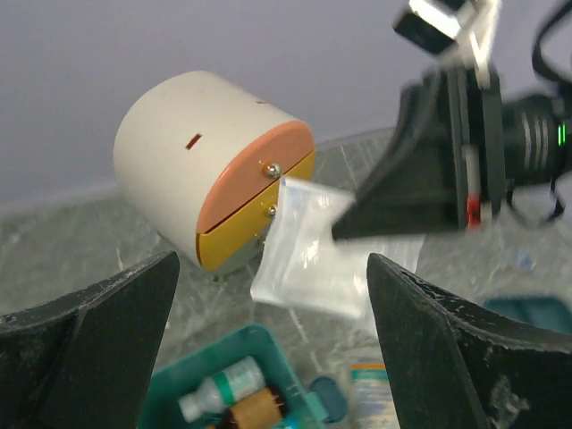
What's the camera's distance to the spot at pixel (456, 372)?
Roughly 72 mm.
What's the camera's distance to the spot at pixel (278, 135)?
Roughly 405 mm.
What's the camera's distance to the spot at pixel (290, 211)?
Roughly 240 mm.
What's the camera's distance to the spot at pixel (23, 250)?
Roughly 547 mm.
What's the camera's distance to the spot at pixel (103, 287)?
Roughly 100 mm.
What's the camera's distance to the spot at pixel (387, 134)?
Roughly 845 mm.
